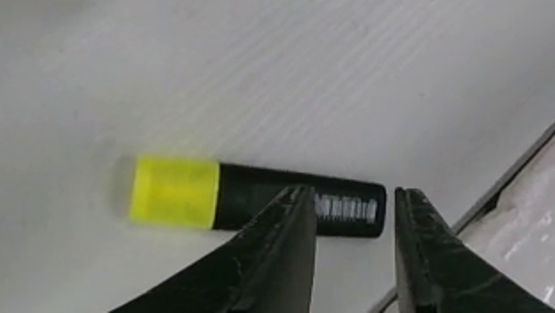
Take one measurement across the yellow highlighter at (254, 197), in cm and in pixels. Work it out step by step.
Real size: about 10.3 cm
Edge pixels: (132, 189), (384, 207)
Apparent size = sqrt((384 - 132)^2 + (207 - 189)^2) = 253 px
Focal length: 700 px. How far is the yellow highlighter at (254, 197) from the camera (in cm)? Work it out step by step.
Distance from the camera = focal length * real size / apparent size = 700 * 10.3 / 253 = 28.5 cm
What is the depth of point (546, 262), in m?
0.336
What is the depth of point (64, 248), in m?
0.272
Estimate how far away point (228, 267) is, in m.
0.098
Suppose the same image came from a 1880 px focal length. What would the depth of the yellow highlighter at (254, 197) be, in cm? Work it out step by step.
Distance from the camera = focal length * real size / apparent size = 1880 * 10.3 / 253 = 76.5 cm
